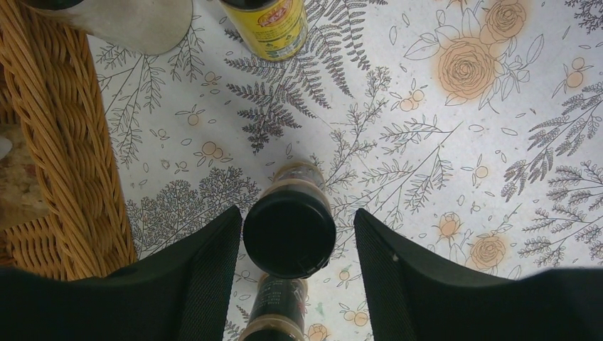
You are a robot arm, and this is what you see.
[request] How far apart are the jaw tips and the black-capped spice jar @ x=289, y=235?
[reply] 2.0 cm
[request] teleop check: sideways distance from claw to the wicker tray @ x=65, y=142?
[reply] left: 14.7 cm
[request] Along the direction of approach, how far does the wicker tray @ x=65, y=142 lie ahead of the tips?
[reply] 5.5 cm
